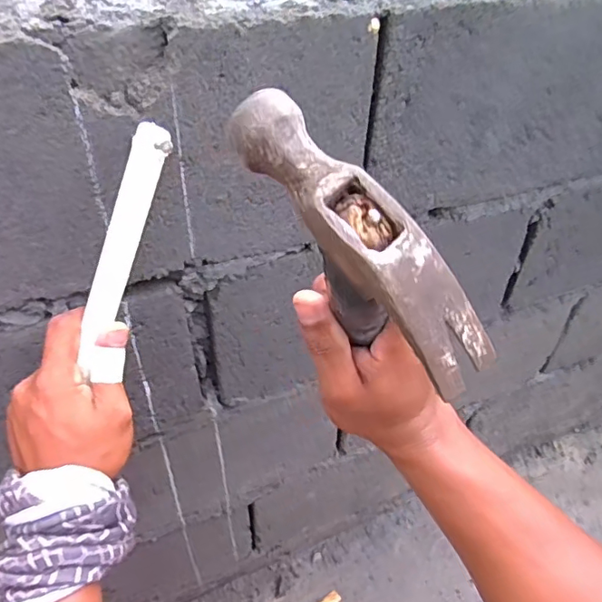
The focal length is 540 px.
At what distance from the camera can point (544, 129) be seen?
0.56 metres

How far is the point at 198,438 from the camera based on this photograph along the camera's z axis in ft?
2.06

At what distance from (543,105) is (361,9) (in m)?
0.23

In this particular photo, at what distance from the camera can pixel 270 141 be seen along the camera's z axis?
0.19 metres

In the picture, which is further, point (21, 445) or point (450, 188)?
point (450, 188)

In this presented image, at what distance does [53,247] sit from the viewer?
1.355 feet

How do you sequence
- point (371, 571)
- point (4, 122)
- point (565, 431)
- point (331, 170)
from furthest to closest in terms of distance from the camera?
point (565, 431) → point (371, 571) → point (4, 122) → point (331, 170)

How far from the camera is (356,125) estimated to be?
466mm

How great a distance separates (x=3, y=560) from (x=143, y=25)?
1.181ft

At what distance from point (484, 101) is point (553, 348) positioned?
547 mm

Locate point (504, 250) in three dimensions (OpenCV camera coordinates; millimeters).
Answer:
(251, -61, 667)

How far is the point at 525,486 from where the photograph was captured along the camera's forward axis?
0.35 meters

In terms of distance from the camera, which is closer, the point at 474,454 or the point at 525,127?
the point at 474,454

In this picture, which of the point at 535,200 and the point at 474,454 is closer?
the point at 474,454

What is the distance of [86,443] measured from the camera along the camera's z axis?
1.194ft

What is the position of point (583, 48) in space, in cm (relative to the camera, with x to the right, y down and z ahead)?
(26.2, -23.2, 51.8)

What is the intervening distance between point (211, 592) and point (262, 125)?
91.1cm

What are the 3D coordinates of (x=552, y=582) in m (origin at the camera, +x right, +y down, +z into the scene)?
(0.163, 0.182, 0.331)

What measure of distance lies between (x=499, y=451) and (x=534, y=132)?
73.6 cm

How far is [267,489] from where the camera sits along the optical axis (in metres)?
0.77

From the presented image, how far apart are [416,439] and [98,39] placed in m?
0.33

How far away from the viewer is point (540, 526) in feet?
1.12

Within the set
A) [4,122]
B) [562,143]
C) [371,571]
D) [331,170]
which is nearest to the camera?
[331,170]
